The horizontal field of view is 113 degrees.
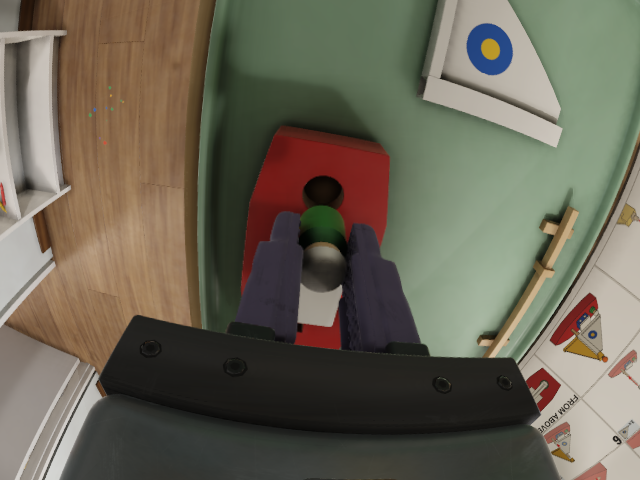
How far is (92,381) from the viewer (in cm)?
156.3

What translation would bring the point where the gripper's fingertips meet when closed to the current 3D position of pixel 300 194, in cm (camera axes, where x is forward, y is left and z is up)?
(4.1, 1.3, 2.9)

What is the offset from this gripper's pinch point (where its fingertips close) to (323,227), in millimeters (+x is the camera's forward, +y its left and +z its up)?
(-11, -1, 7)

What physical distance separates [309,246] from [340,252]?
14mm

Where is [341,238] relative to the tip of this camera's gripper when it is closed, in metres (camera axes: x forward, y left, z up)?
(-0.009, -0.009, 0.002)

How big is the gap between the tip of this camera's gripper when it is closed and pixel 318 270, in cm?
2.6

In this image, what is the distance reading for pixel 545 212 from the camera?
0.235 metres

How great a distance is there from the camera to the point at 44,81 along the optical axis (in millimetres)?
725

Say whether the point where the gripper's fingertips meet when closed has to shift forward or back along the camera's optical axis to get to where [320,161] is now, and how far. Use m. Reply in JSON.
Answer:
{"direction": "forward", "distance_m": 0.030}

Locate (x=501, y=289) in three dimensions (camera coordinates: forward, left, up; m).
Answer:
(0.276, -0.174, -0.048)

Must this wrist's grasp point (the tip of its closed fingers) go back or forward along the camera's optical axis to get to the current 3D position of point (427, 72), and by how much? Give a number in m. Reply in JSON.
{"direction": "forward", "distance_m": 0.021}

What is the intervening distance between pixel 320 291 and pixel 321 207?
4.6 centimetres

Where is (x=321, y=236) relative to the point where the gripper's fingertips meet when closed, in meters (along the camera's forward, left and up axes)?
(-0.012, 0.000, 0.003)

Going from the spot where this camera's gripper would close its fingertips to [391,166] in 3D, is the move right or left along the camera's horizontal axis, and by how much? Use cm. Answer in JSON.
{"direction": "right", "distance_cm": 4.9}

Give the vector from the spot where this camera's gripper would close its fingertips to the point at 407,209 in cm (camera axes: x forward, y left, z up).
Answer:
(8.2, -6.5, 2.5)

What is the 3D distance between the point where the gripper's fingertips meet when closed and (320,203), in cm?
6.6

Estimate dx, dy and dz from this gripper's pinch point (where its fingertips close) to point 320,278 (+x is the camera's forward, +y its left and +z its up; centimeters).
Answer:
(-2.2, 0.1, -1.4)

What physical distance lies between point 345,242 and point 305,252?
0.92 inches

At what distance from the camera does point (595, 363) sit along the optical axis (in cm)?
25.1

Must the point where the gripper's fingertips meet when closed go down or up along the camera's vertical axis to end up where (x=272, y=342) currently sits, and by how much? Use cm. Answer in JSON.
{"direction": "down", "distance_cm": 2.0}
